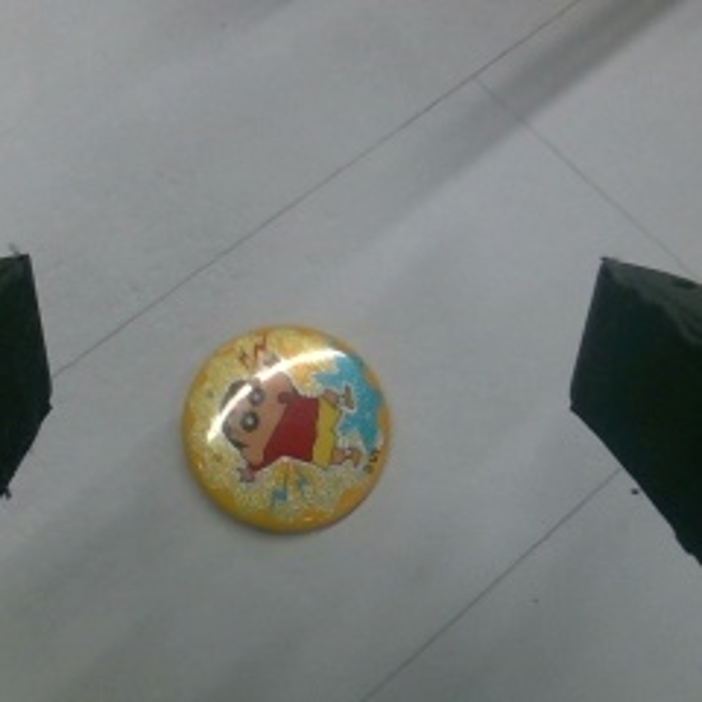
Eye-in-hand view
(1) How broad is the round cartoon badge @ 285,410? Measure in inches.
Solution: I'd estimate 1.7 in.
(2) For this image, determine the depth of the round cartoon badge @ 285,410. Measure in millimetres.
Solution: The round cartoon badge @ 285,410 sits about 136 mm away.
